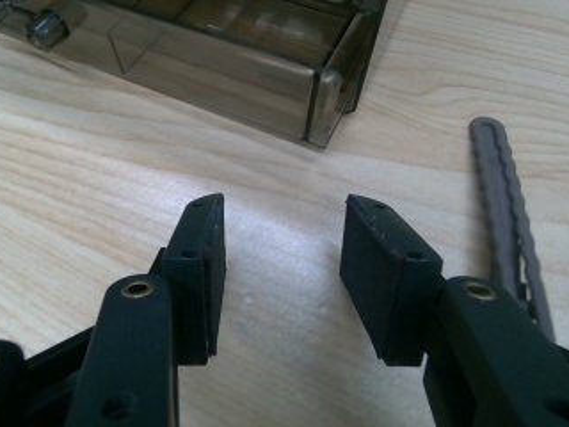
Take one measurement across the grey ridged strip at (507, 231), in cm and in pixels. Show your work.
Real size: about 1.1 cm
Edges: (489, 236), (529, 227)
Apparent size = sqrt((529 - 489)^2 + (236 - 227)^2) = 41 px
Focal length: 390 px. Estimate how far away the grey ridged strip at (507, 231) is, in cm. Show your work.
Depth = focal length * real size / apparent size = 390 * 1.1 / 41 = 10.5 cm
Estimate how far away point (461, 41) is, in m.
0.15
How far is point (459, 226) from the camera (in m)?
0.12
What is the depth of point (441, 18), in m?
0.16
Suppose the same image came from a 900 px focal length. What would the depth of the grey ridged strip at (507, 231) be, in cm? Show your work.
Depth = focal length * real size / apparent size = 900 * 1.1 / 41 = 24.1 cm
